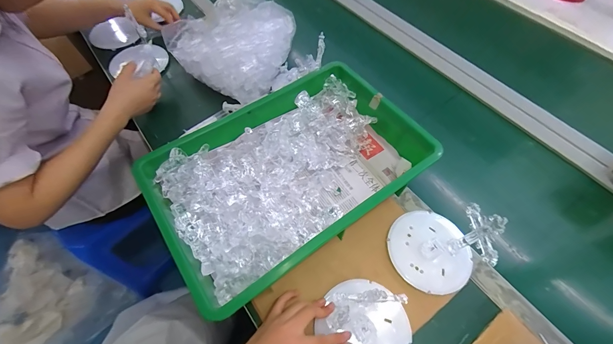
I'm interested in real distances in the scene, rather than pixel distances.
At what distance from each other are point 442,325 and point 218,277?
1.054 ft

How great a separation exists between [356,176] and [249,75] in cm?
28.7

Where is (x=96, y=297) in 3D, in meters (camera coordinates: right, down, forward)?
(-0.786, 0.469, 1.066)

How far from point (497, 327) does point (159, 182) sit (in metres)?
0.558

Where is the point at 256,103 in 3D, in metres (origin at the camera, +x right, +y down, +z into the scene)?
(-0.087, -0.119, 0.494)

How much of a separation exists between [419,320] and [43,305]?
50.24 inches

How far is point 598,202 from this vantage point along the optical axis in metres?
0.606

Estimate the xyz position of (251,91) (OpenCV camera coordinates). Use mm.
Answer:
(-114, -166, 585)

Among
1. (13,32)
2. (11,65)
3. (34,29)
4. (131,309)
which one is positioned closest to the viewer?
(11,65)

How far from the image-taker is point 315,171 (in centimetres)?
51.1

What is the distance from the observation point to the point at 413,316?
1.340 ft

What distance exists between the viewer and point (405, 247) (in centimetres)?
45.3

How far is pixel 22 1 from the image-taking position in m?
0.439

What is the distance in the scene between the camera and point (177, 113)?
74.6cm

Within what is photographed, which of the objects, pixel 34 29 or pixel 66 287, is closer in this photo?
pixel 34 29

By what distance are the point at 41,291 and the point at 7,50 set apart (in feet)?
3.168

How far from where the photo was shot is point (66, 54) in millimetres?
766

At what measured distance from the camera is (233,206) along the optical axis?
435mm

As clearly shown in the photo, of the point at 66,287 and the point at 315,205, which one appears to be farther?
the point at 66,287

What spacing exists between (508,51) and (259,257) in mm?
1174

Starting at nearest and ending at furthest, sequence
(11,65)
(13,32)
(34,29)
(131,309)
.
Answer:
1. (11,65)
2. (13,32)
3. (34,29)
4. (131,309)

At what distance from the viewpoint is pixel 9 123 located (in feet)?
1.280

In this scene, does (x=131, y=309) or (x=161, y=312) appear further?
(x=131, y=309)
